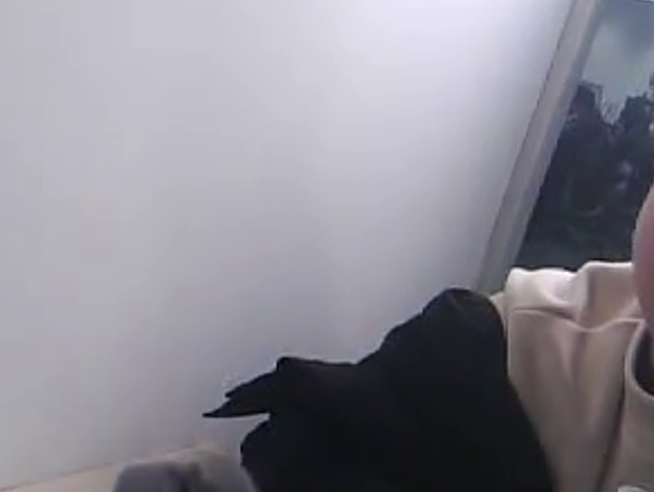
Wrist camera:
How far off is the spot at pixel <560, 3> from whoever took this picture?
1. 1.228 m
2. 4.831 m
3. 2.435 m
1
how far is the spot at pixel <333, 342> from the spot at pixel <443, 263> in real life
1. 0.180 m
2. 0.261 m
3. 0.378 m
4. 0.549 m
1
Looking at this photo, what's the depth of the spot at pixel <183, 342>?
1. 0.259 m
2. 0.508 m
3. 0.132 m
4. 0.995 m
4
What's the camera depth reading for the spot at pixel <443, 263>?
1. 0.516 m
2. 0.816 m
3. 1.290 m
3
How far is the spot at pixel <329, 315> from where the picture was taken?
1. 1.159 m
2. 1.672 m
1
